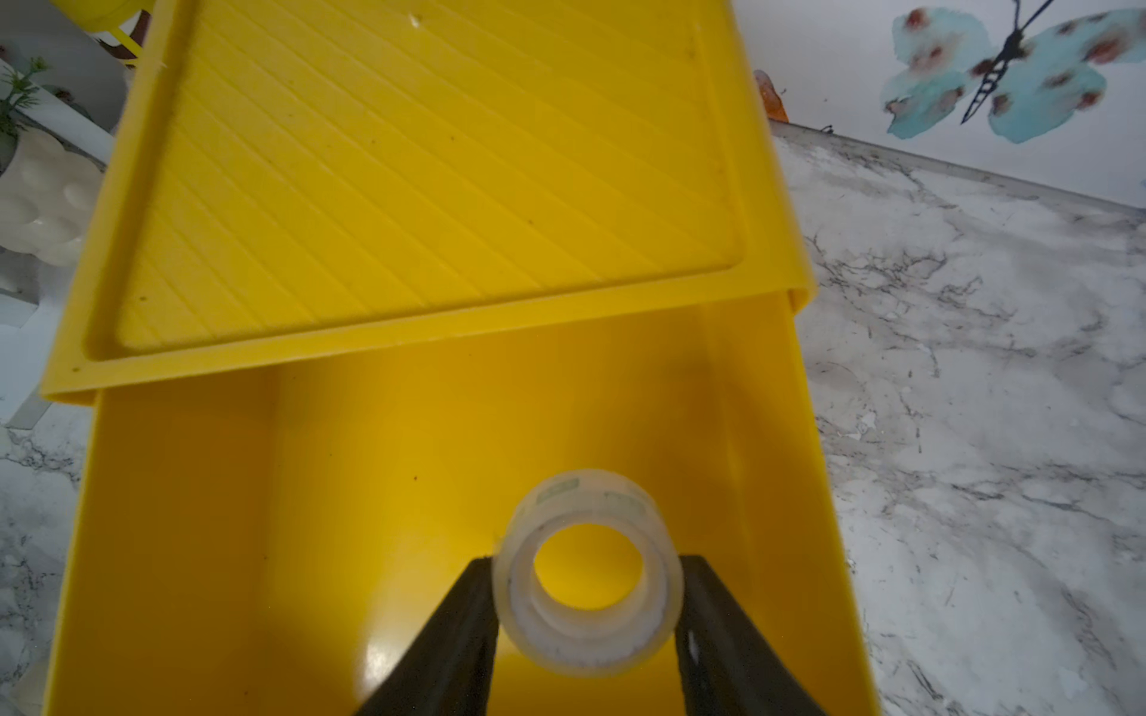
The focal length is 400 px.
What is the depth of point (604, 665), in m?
0.08
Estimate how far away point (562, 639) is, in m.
0.09
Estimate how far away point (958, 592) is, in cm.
25.1
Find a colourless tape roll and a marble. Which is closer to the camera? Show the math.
Colourless tape roll: pixel (582, 642), depth ≈ 8.5 cm
Marble: pixel (973, 332), depth ≈ 29.4 cm
Comparison: 8.5 < 29.4
Closer: colourless tape roll
